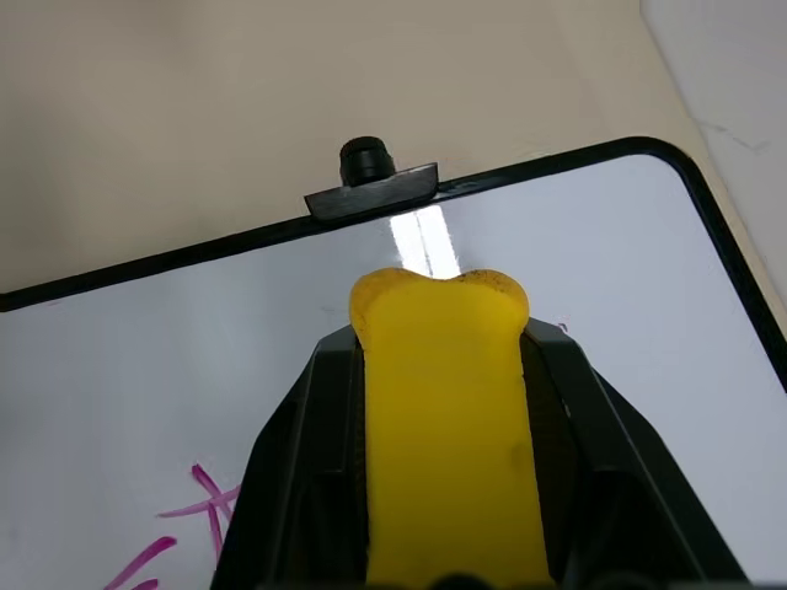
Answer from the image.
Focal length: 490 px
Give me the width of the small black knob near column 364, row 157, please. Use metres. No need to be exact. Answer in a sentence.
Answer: Width-wise, the small black knob near column 364, row 157 comes in at 0.01 metres.
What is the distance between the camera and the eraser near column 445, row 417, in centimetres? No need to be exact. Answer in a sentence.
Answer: The eraser near column 445, row 417 sits 7 centimetres from the camera.
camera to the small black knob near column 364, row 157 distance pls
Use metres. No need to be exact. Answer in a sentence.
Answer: The small black knob near column 364, row 157 is at a depth of 0.11 metres.
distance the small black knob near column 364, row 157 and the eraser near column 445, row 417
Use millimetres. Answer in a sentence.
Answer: The distance from the small black knob near column 364, row 157 to the eraser near column 445, row 417 is 66 millimetres.
